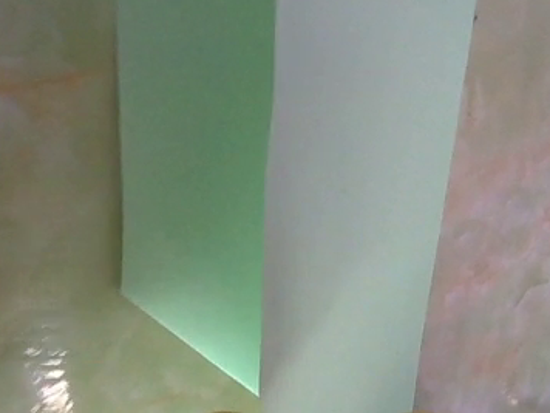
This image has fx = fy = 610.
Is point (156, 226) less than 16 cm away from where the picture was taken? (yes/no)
yes
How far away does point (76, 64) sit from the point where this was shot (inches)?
4.0 in
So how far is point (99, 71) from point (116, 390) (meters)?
0.062 m
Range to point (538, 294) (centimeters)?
25.1 cm
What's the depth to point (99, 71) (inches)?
4.1 in
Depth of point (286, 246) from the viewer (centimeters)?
13.5 cm
